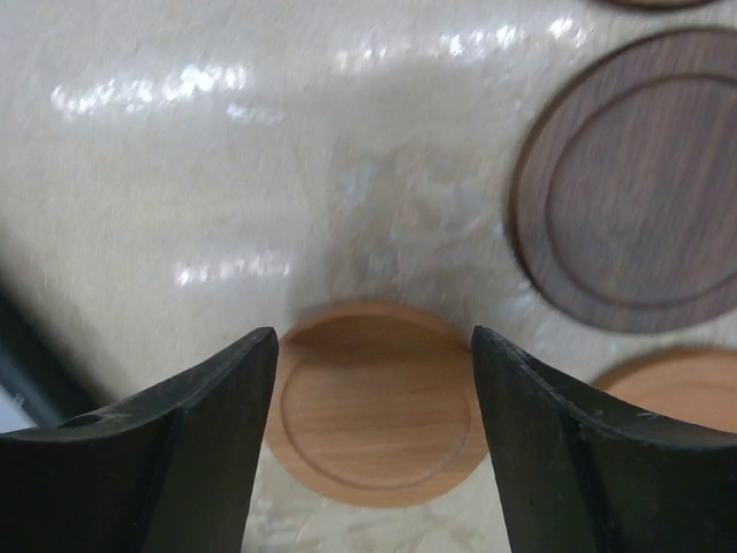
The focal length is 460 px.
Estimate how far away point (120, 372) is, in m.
0.178
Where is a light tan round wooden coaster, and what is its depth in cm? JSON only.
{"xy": [374, 425], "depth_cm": 17.1}
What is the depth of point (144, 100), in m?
0.139
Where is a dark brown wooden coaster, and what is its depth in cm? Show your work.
Position in the image: (625, 189)
Edge pixels: (624, 50), (624, 330)
Span in pixels = 330 - 50 = 280 px
True span: about 8.4 cm
Distance from the camera = focal length * true span / span in pixels = 460 * 8.4 / 280 = 13.8 cm
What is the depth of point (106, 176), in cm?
14.9
